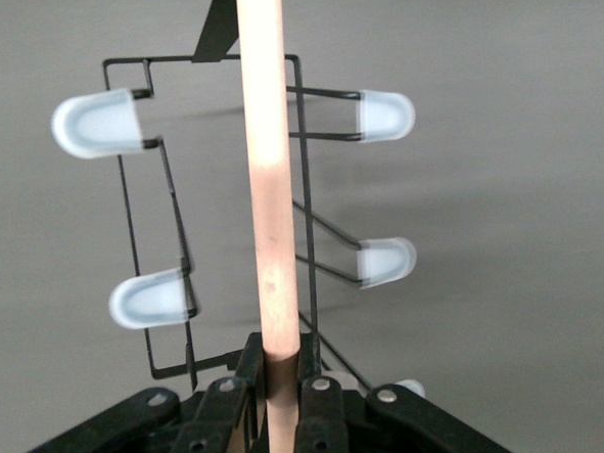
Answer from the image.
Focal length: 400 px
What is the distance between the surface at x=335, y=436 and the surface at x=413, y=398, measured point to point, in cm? 3.1 cm.
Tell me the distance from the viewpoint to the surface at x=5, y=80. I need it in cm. 41.2 cm.
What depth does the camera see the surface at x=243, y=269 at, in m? 0.462 m.
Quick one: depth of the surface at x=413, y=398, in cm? 10.9 cm.
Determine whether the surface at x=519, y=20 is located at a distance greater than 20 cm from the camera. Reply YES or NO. YES.
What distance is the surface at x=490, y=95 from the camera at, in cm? 41.8 cm.
